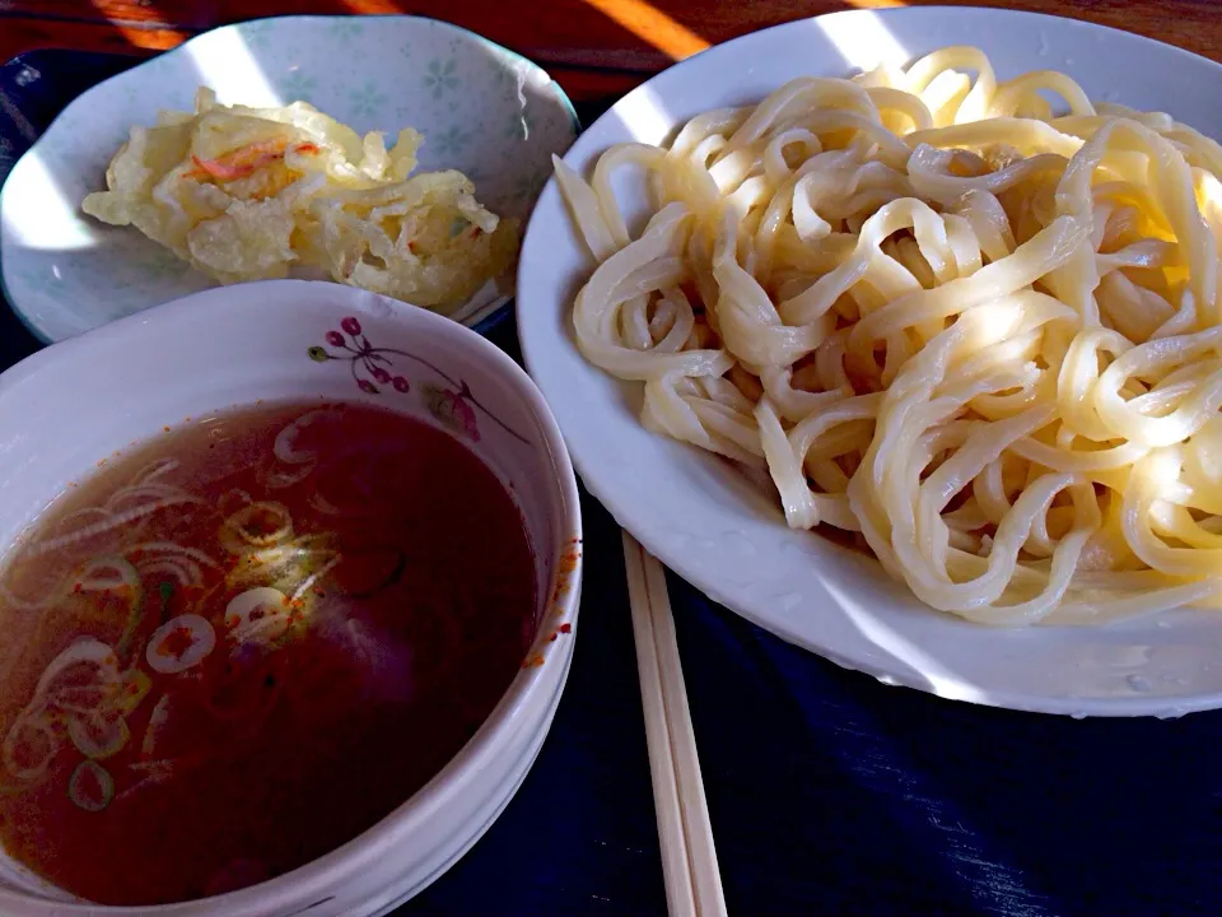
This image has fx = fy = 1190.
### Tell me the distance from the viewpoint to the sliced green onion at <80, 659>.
approximately 255 millimeters

